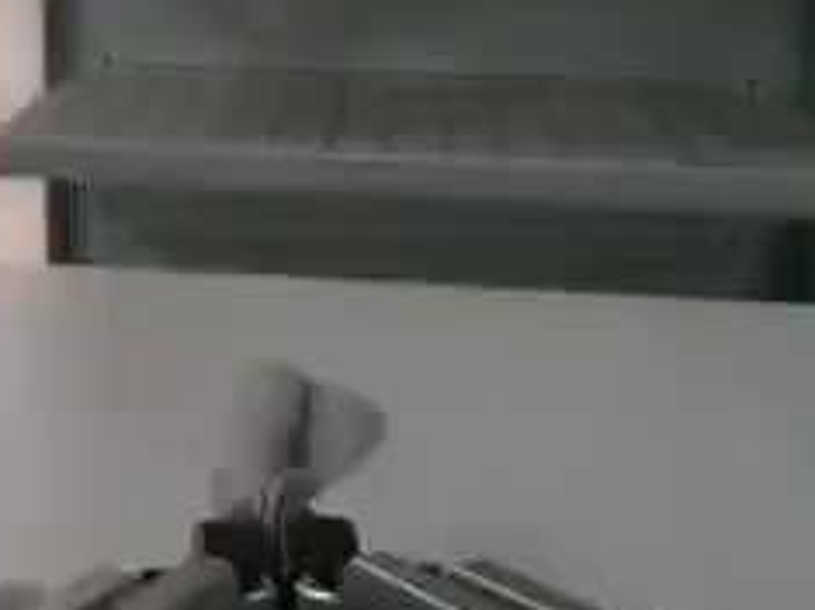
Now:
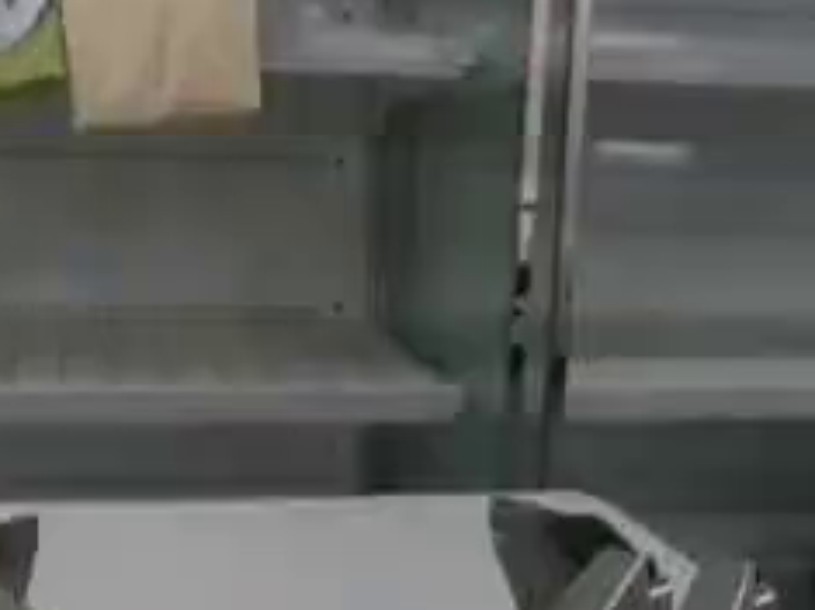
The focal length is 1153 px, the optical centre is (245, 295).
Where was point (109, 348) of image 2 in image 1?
[497, 120]
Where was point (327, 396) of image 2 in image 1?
[754, 185]
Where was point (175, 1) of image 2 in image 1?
out of view
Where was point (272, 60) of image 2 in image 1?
out of view
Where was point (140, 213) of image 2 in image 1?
out of view
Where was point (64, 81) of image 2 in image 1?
out of view
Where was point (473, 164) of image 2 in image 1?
out of view
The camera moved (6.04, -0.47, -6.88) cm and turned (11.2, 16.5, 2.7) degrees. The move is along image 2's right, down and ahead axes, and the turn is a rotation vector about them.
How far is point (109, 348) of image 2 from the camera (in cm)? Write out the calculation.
Match in image 1: (497, 120)
Lens distortion: small
Corrected for the turn = (497, 120) rotated by (-11.2, -16.5, -2.7) degrees = (156, 346)
Shift in x = 156 - 109 = 47 px
Pixels from centre = 156 - 245 = -89 px
Depth = (focal length * move right - pixels from centre * move ahead) / shift = (1153 * 6.04 - (-89) * (-6.88)) / 47 = (6964.12 - 612.32) / 47 = 6351.8 / 47 = 135.1 cm
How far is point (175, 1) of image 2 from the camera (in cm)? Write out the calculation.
Match in image 1: out of view, so can't triangulate
Estimated depth ≈ 113.8 cm
